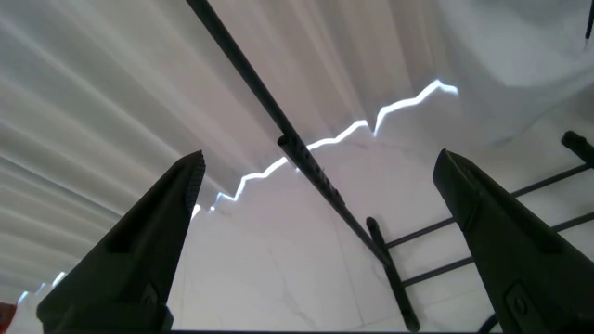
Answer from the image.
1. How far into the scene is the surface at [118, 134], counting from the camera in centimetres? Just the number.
121
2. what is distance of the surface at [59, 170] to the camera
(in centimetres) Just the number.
127
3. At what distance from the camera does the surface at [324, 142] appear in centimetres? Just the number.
150
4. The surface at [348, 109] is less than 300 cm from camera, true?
yes
